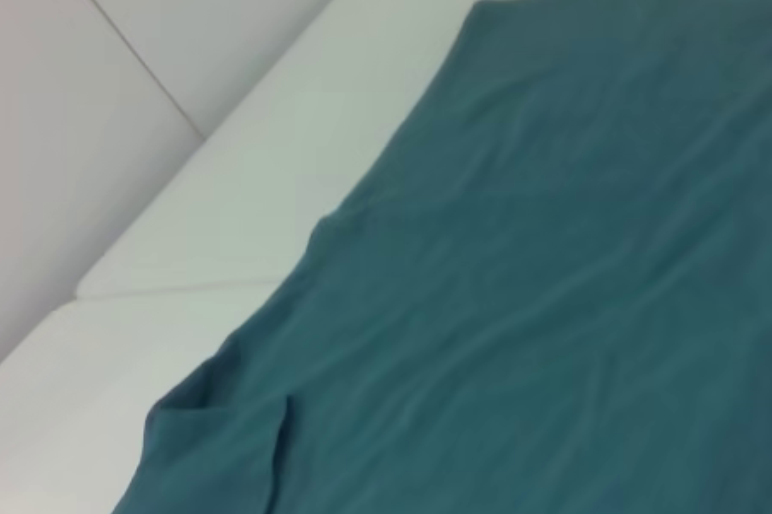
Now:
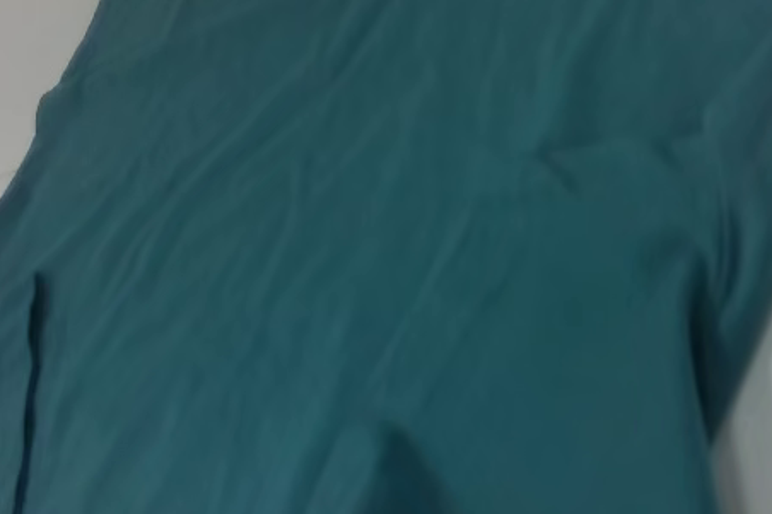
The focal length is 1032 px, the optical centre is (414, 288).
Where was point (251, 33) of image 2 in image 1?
[554, 211]
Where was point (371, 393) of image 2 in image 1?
out of view
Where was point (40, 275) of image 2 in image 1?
[292, 398]
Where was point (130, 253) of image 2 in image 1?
[394, 402]
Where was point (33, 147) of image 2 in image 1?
[301, 265]
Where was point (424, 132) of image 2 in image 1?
[758, 369]
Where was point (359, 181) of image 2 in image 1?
[672, 402]
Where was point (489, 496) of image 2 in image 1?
out of view
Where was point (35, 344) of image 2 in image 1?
[277, 467]
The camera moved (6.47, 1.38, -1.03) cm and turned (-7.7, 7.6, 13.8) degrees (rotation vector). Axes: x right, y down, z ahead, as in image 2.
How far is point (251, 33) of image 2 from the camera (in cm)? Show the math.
In image 1: (554, 211)
Lens distortion: small
With the camera's turn undone = (554, 211) rotated by (7.7, -7.6, -13.8) degrees = (379, 56)
Disparity in x = 379 - 251 = 128 px
Pixels from centre = 379 - 414 = -35 px
Depth = (focal length · move right - pixels from centre · move ahead) / disparity = (1032 · 6.47 - (-35) · (-1.03)) / 128 = (6677.04 - 36.05) / 128 = 6640.99 / 128 = 51.9 cm
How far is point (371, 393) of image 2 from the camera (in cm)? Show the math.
In image 1: out of view, so can't triangulate
Depth ≈ 32.3 cm
